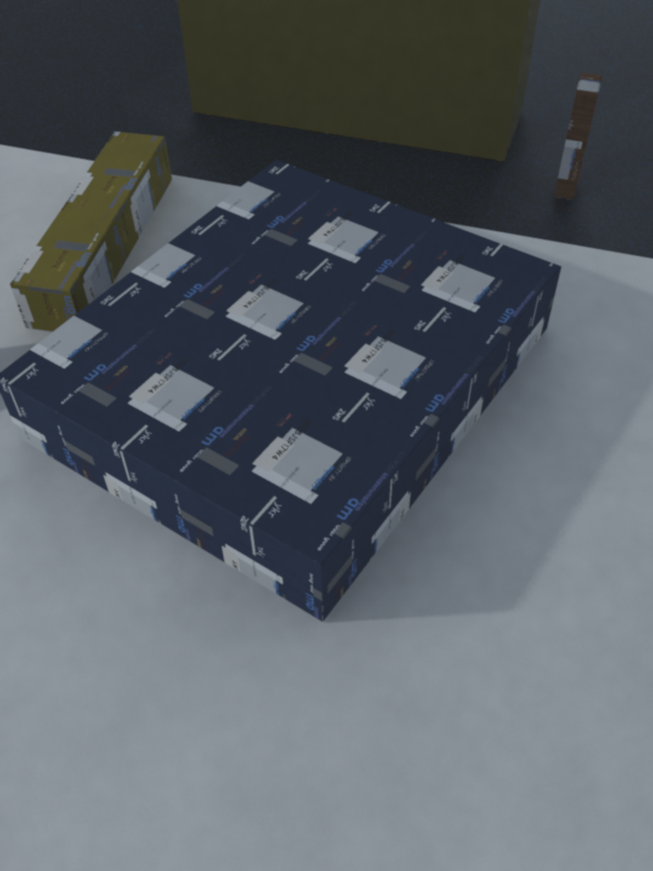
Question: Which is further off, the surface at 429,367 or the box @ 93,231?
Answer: the box @ 93,231

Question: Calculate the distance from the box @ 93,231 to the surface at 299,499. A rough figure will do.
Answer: approximately 285 millimetres

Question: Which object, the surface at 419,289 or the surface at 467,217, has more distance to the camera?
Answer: the surface at 467,217

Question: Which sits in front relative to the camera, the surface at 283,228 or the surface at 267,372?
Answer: the surface at 267,372

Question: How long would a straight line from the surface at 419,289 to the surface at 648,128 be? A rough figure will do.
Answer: approximately 2082 millimetres

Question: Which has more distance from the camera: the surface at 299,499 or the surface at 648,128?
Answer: the surface at 648,128

